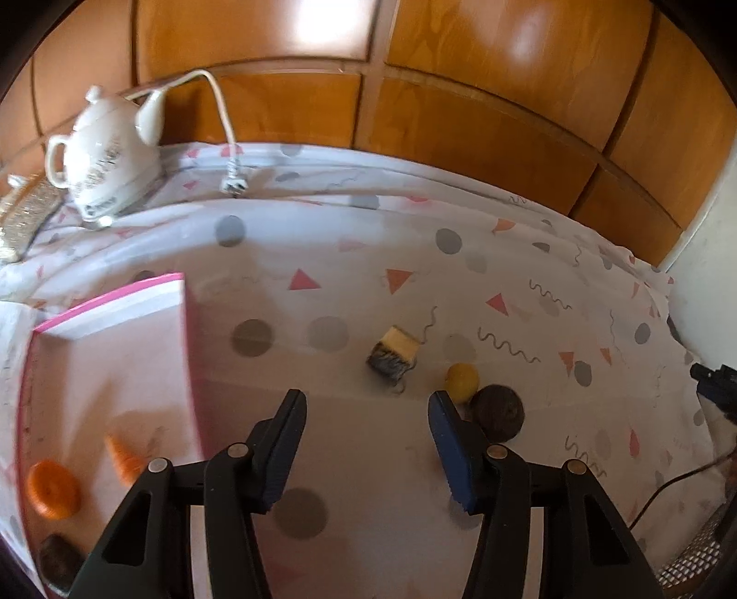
- nearest to cam (pixel <477, 253>|pixel <421, 172>): Pixel <477, 253>
- pixel <215, 513> depth from viewpoint: 4.6 cm
- pixel <215, 513> to pixel <421, 172> dist: 39.3 cm
- point-to-point distance pixel <465, 105>–pixel <457, 286>: 25.1 cm
- pixel <598, 360> to pixel <477, 253> dist: 18.5 cm
- farther-by pixel <224, 146> vs pixel <598, 360>: 7.2 cm
- pixel <465, 105> depth: 27.1 cm
- distance from camera to pixel <457, 286>: 25.3 cm
